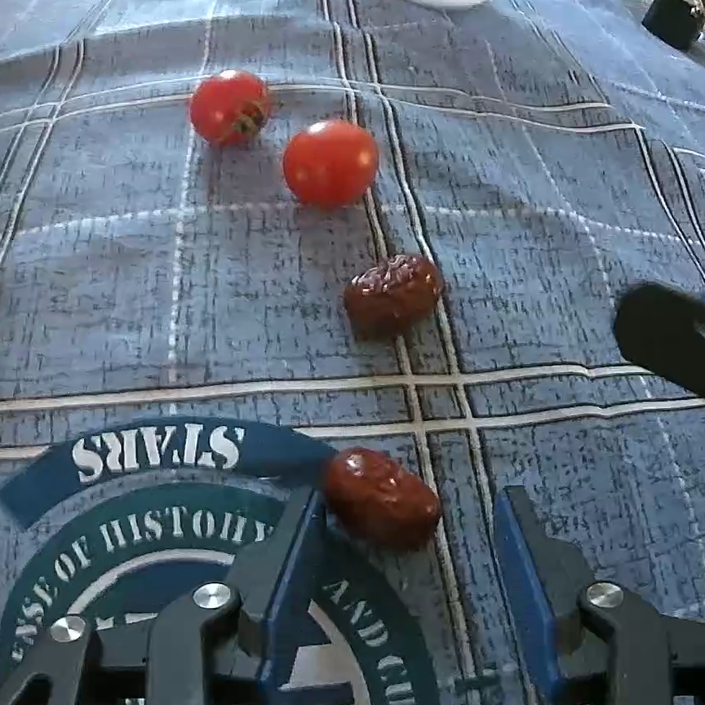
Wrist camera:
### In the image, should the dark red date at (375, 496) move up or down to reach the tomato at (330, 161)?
up

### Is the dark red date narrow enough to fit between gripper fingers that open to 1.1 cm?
no

